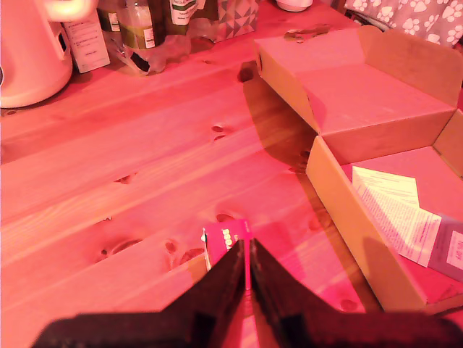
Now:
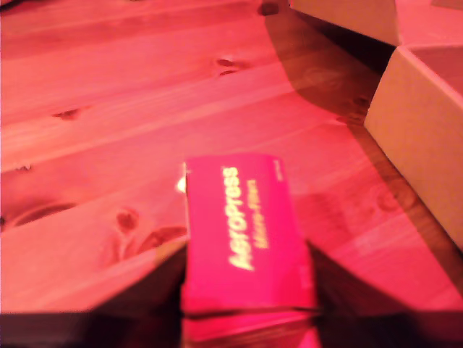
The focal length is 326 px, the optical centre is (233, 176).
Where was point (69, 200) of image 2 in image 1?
[138, 236]
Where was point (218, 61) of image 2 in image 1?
[212, 128]
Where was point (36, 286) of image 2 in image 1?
[132, 285]
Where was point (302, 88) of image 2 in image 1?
[268, 146]
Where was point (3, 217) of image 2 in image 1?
[104, 250]
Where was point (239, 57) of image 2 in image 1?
[226, 123]
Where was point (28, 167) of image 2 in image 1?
[110, 218]
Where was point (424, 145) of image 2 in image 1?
[331, 193]
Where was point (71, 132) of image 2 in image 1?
[129, 192]
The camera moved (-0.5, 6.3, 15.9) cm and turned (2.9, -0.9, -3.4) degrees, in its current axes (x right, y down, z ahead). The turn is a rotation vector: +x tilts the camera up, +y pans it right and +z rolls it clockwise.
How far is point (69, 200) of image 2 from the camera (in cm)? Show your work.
Match in image 1: (138, 236)
Lens distortion: small
Corrected for the turn = (138, 236) rotated by (-2.9, 0.9, 3.4) degrees = (139, 247)
Disparity in x = 139 - 69 = 70 px
Pixels from centre = 139 - 233 = -94 px
Depth = (focal length * move right - pixels from centre * move ahead) / disparity = (326 * (-0.5) - (-94) * 15.9) / 70 = (-163 - (-1494.6)) / 70 = 1331.6 / 70 = 19.0 cm
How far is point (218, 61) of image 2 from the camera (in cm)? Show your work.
Match in image 1: (212, 128)
Lens distortion: small
Corrected for the turn = (212, 128) rotated by (-2.9, 0.9, 3.4) degrees = (220, 144)
Disparity in y = 144 - 61 = 83 px
Pixels from centre = 144 - 176 = -32 px
Depth = (focal length * move down - pixels from centre * move ahead) / disparity = (326 * 6.3 - (-32) * 15.9) / 83 = (2053.8 - (-508.8)) / 83 = 2562.6 / 83 = 30.9 cm
